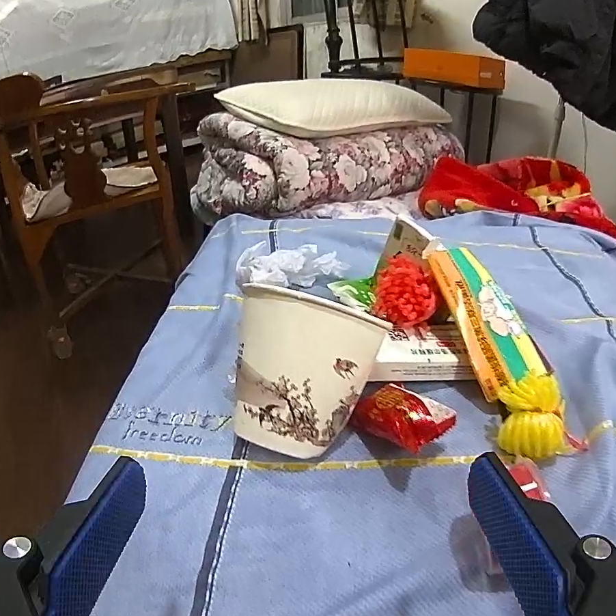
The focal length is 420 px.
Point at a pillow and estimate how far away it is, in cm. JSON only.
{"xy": [304, 108], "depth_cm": 97.4}
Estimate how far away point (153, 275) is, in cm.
126.5
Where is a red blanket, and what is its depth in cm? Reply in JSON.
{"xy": [528, 185], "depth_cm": 95.3}
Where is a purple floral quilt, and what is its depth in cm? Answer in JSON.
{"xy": [263, 173], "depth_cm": 95.4}
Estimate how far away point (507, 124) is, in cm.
140.2
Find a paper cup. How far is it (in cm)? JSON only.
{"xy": [308, 352], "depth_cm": 21.4}
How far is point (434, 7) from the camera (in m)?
1.376
